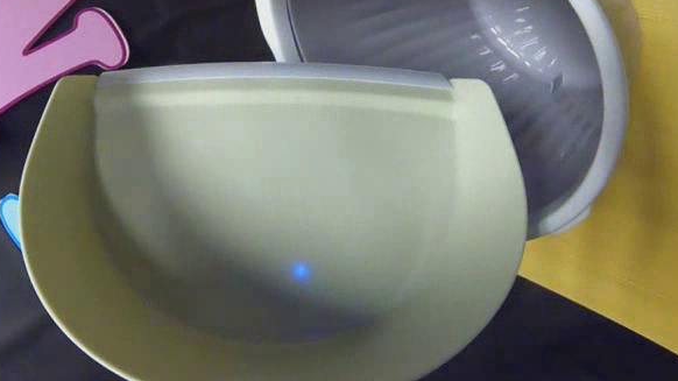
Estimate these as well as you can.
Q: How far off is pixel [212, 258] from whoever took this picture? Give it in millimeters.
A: roughly 134 millimeters
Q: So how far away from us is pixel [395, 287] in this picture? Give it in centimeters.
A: roughly 13.9 centimeters
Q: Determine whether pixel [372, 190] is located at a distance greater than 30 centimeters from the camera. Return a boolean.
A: false
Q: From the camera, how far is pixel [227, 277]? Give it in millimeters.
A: roughly 133 millimeters
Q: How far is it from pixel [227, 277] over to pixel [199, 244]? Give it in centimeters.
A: roughly 1.8 centimeters
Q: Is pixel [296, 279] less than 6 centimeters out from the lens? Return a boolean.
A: false
